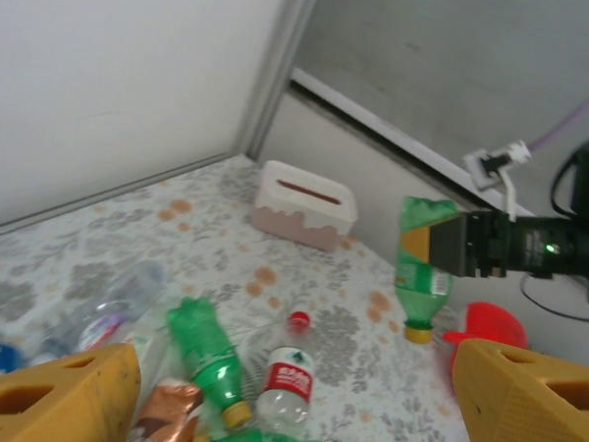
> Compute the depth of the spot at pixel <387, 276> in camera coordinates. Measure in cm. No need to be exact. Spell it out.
seventy-eight centimetres
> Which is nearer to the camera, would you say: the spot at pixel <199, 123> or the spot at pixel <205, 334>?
the spot at pixel <205, 334>
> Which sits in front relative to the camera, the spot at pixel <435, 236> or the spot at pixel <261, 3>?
the spot at pixel <435, 236>
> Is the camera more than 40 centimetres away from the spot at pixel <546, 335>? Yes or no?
yes
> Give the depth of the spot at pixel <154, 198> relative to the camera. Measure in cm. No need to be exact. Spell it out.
sixty-eight centimetres
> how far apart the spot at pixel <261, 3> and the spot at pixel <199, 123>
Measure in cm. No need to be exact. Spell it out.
twenty-seven centimetres
